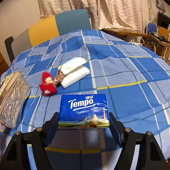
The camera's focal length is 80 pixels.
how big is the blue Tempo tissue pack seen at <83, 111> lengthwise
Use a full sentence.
Based on the photo, the length of the blue Tempo tissue pack seen at <83, 111> is estimated at 7.0 cm.

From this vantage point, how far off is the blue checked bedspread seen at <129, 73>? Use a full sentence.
As far as I can tell, the blue checked bedspread seen at <129, 73> is 22.6 cm from the camera.

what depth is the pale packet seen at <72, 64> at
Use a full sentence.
The depth of the pale packet seen at <72, 64> is 23.7 cm.

